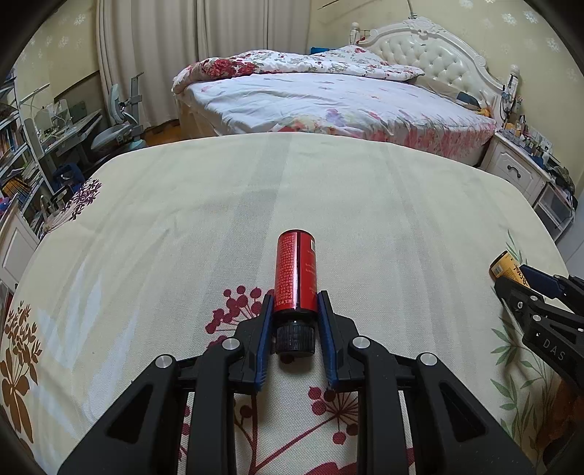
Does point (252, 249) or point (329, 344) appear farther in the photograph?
point (252, 249)

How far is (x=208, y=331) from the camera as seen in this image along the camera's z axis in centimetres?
11.4

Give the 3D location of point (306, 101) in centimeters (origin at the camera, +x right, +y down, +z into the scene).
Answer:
(2.3, -31.5, 41.7)

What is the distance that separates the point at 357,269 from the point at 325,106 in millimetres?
394

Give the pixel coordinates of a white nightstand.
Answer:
[518,168]

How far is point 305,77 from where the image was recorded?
2.398 ft

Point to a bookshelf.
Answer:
(15, 153)

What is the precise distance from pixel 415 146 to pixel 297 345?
25.24 inches

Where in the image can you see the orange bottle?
(505, 266)

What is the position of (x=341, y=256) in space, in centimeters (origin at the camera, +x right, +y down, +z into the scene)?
(3.2, 0.7, 15.0)

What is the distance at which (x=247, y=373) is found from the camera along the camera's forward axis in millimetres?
65

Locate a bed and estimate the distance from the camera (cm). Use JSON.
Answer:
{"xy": [328, 102], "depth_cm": 41.2}

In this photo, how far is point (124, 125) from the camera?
49.11 inches

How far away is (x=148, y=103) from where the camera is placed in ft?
5.36

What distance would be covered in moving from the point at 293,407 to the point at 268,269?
85mm

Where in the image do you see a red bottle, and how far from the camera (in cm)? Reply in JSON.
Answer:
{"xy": [295, 274], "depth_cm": 11.4}

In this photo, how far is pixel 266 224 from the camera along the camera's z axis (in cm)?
16.7

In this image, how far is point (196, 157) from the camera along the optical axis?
23.7 centimetres

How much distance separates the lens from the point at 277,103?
423 millimetres

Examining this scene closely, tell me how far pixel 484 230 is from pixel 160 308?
0.978ft

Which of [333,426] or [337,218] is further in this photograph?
[337,218]

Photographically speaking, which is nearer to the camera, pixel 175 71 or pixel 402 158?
pixel 402 158

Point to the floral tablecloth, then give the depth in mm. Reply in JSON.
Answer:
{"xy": [183, 219], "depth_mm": 170}
